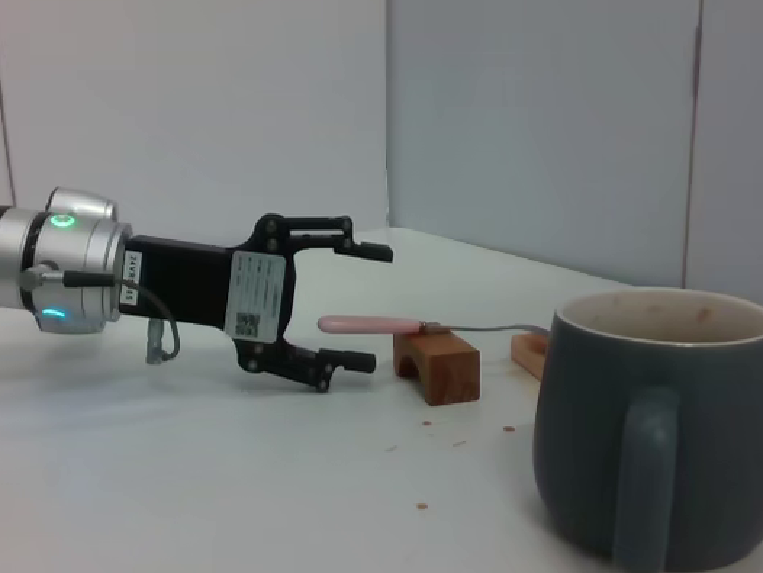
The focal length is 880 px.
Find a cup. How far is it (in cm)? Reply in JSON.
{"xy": [654, 425], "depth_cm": 28.4}
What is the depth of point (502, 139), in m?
0.83
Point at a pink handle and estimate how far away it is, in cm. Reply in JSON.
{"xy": [332, 324], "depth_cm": 50.3}
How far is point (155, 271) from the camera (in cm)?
48.6
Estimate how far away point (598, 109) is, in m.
0.72
